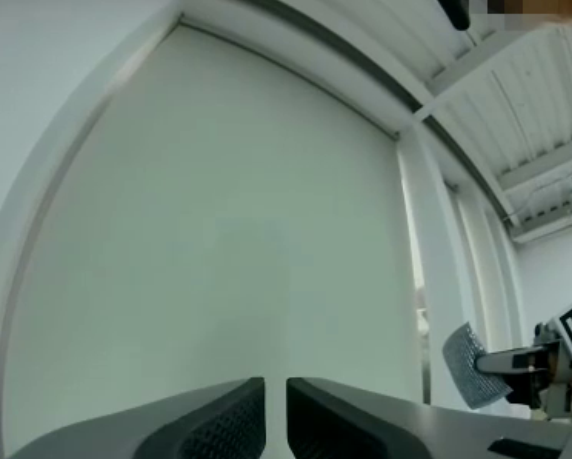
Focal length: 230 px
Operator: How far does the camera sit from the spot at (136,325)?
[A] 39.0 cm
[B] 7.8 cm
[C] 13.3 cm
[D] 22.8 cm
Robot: A
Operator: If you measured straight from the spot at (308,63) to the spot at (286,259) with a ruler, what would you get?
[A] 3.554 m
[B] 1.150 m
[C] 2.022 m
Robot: B
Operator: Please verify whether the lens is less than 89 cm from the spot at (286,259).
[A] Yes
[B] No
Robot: A
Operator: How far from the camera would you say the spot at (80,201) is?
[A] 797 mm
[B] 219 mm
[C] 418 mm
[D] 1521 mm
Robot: C
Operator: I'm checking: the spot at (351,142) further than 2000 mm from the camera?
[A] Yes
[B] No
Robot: B
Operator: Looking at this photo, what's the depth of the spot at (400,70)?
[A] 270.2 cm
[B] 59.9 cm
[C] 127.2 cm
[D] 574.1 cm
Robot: C
